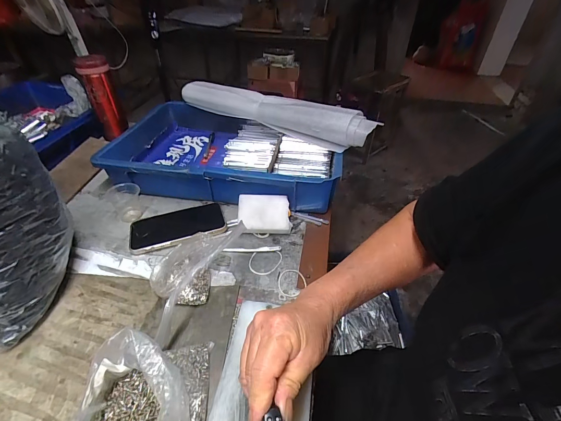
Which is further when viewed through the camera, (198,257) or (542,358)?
(198,257)

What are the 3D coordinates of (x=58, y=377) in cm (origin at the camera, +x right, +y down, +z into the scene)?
(-23.3, 17.6, 31.6)

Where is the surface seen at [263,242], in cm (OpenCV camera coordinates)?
(-2.7, 5.0, 46.7)

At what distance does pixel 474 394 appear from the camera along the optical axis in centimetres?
19.4

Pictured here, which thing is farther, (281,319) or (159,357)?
(159,357)

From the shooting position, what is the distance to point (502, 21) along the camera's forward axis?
6.544 ft

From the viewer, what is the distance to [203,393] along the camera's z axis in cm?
29.2

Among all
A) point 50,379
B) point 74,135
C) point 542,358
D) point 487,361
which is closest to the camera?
point 542,358

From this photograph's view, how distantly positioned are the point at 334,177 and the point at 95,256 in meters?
0.373

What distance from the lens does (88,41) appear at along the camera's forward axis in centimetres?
174.8

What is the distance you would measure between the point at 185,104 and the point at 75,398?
563 mm

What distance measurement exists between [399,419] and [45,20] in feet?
6.177

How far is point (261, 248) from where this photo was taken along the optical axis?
45.2 centimetres

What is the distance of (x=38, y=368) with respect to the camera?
32.1 centimetres

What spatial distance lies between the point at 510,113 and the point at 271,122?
1.960 meters

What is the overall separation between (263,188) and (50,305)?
0.319 meters

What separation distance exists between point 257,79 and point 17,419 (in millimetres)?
1542

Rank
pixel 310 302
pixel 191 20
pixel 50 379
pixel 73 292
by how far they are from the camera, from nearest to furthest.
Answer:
pixel 310 302 → pixel 50 379 → pixel 73 292 → pixel 191 20

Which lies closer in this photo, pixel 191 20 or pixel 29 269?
pixel 29 269

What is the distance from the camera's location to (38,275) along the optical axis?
0.343 m

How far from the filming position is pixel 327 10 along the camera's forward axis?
4.596 feet

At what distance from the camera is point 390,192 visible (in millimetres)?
1523

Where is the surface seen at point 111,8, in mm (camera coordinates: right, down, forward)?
(-824, -984, 1467)
